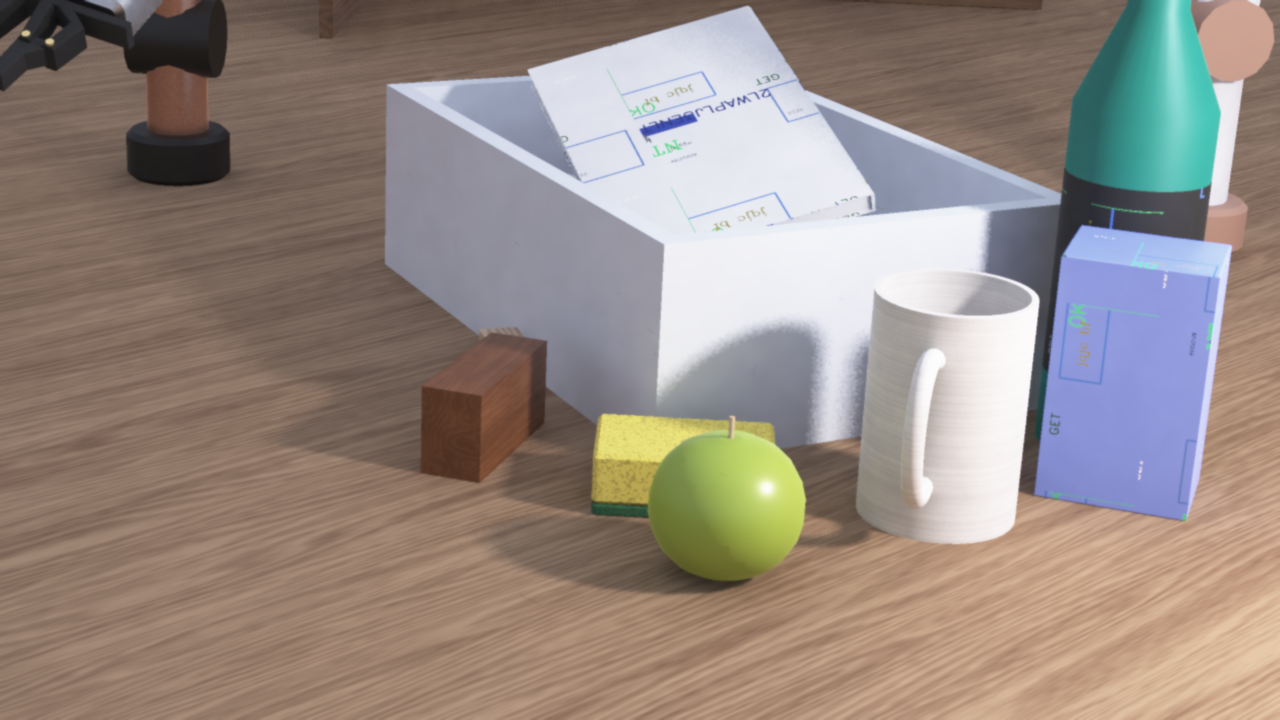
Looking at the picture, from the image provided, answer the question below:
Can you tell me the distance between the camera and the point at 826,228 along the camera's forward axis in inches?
44.78

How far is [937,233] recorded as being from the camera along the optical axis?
3.845ft

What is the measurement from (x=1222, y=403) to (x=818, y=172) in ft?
0.88

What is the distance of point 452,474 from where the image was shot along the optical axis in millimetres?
1108

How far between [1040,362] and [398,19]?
1.18 m

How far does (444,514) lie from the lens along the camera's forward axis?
3.497 feet

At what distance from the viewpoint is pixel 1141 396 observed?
3.569 feet

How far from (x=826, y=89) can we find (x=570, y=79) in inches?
28.12

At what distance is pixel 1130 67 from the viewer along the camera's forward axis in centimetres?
111.3

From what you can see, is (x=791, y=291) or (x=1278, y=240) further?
(x=1278, y=240)

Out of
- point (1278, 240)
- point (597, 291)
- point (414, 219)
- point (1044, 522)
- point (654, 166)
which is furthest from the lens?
point (1278, 240)

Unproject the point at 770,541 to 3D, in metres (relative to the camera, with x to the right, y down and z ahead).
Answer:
(0.058, 0.081, 0.980)

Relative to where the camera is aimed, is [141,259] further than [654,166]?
Yes

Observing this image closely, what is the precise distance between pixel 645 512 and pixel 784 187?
0.26 metres

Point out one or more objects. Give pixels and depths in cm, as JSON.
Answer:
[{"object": "block", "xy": [483, 407], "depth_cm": 109.4}, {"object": "box", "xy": [1131, 371], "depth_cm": 108.6}]

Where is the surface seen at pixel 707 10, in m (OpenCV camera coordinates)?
(0.073, -0.379, 2.385)

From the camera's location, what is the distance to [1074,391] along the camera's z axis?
109.9cm

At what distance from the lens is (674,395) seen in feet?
3.69
